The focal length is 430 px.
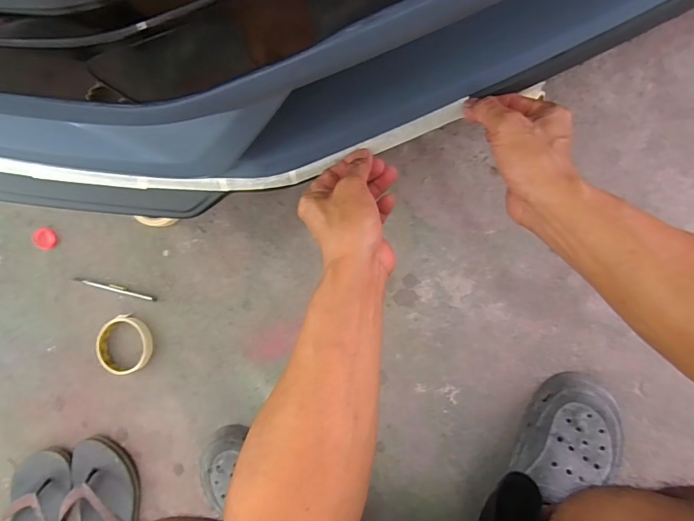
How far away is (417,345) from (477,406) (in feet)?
0.378

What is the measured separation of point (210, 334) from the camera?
648 millimetres

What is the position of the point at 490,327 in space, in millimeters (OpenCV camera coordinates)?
(202, 94, 607)

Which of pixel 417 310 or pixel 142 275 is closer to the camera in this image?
pixel 417 310

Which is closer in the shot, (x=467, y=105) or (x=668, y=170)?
(x=467, y=105)

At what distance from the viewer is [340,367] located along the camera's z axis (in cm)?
31.7

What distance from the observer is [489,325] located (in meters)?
0.604

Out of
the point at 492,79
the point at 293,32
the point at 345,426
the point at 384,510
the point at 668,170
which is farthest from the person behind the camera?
the point at 384,510

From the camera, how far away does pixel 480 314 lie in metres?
0.597

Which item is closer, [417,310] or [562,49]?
[562,49]

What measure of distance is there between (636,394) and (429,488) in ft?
0.996

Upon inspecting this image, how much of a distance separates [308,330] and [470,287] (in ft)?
1.096

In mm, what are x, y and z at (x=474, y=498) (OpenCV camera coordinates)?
(177, 331, 598)

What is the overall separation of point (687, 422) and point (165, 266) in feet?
2.468

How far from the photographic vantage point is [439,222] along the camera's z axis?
0.593m

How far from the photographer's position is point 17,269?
70.9 centimetres

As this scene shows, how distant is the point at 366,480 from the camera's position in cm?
32.0

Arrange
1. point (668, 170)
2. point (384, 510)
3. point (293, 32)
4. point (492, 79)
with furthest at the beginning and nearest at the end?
point (384, 510) > point (668, 170) > point (492, 79) > point (293, 32)

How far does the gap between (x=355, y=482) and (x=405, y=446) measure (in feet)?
1.060

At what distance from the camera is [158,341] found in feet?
2.192

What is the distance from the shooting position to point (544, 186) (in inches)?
13.02

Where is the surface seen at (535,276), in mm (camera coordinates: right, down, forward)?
(253, 22, 576)

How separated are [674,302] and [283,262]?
0.479m
